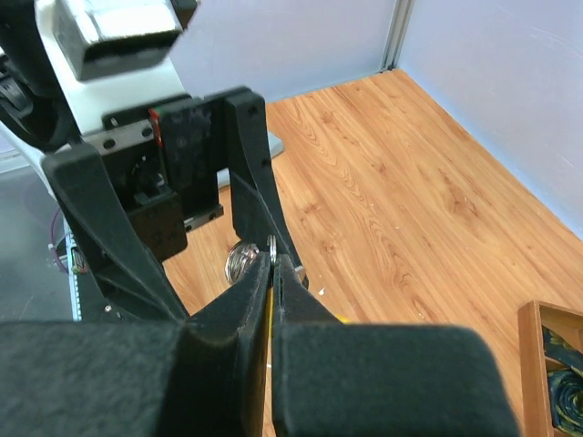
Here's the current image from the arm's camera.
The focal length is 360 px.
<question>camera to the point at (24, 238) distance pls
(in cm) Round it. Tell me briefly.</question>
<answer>The z-distance from the camera to the point at (24, 238) is 63cm.</answer>
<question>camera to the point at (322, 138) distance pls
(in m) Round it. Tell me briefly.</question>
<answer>The point at (322, 138) appears at a camera distance of 0.78m.</answer>
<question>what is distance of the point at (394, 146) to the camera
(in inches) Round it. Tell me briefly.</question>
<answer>The z-distance from the camera to the point at (394, 146) is 31in.</answer>
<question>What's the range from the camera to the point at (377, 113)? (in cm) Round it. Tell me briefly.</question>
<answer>In camera coordinates, the point at (377, 113) has a depth of 84cm.</answer>
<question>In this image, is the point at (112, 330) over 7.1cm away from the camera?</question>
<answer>no</answer>
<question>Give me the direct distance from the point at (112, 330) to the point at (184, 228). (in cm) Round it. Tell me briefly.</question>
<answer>As the crow flies, the point at (112, 330) to the point at (184, 228) is 20cm.</answer>
